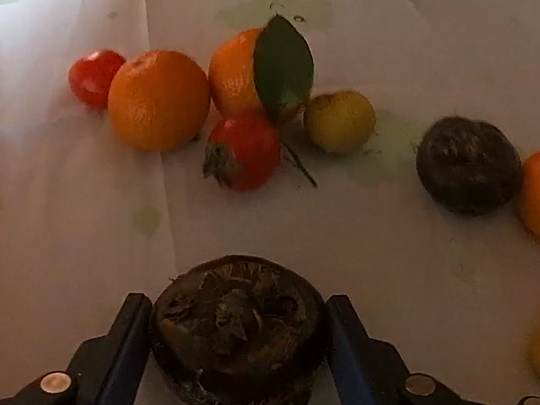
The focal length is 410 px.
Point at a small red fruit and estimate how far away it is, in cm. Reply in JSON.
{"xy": [91, 73], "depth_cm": 16.0}
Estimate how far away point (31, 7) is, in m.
0.224
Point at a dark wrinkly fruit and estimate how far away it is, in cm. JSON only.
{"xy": [468, 164], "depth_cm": 13.6}
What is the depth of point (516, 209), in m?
0.149
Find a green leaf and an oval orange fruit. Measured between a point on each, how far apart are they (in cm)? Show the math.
Green leaf: at (281, 52), depth ≈ 13.9 cm
Oval orange fruit: at (158, 95), depth ≈ 14.1 cm
Difference in the image plane ≈ 4.6 cm
Depth difference = 14.1 - 13.9 = 0.2 cm
Distance = sqrt(difference in the image plane^2 + depth difference^2) = sqrt(4.6^2 + 0.2^2) = 4.6 cm
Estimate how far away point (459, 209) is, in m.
0.143
